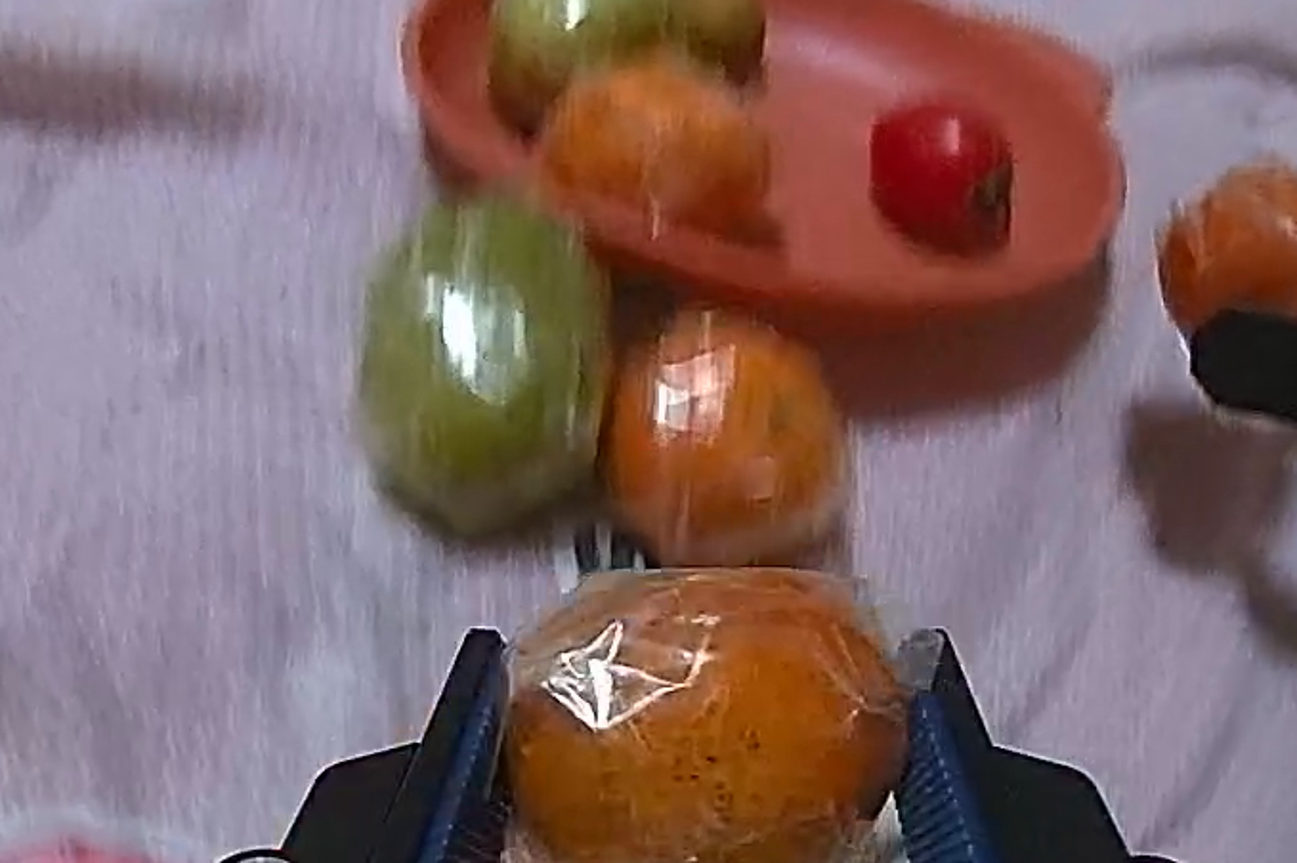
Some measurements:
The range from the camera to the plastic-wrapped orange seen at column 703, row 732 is 9.5 cm.
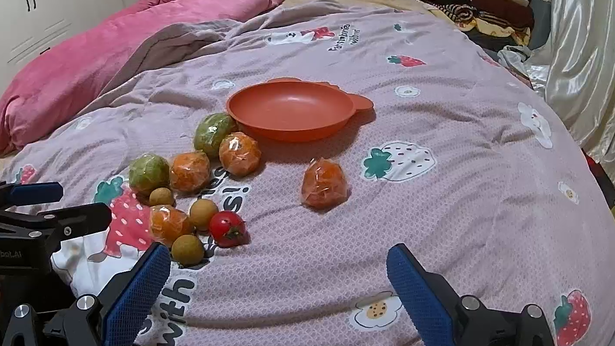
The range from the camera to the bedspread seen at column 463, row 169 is 21.8 cm.
